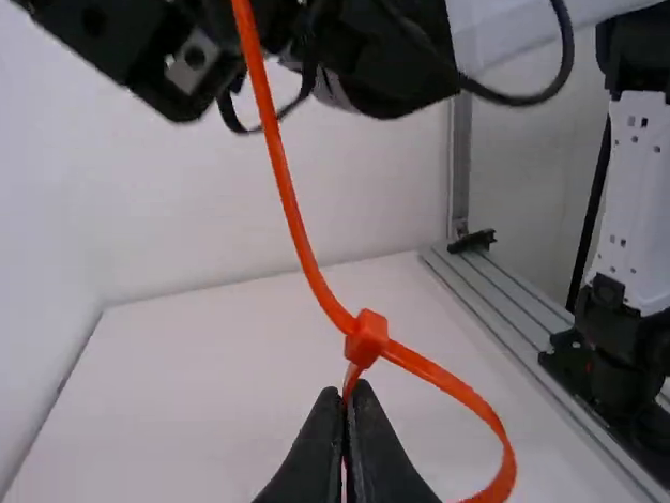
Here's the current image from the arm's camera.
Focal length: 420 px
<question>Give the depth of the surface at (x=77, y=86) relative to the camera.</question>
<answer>Somewhere near 72.4 cm.</answer>
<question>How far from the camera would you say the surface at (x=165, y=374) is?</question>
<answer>That's 66.6 cm.</answer>
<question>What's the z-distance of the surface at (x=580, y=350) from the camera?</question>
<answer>About 54.0 cm from the camera.</answer>
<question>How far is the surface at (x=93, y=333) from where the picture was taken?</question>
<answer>That's 80.1 cm.</answer>
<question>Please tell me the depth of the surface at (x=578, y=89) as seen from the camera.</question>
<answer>Approximately 88.6 cm.</answer>
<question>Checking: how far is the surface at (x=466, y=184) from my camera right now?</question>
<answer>About 91.1 cm.</answer>
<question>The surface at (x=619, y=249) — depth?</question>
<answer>Roughly 37.1 cm.</answer>
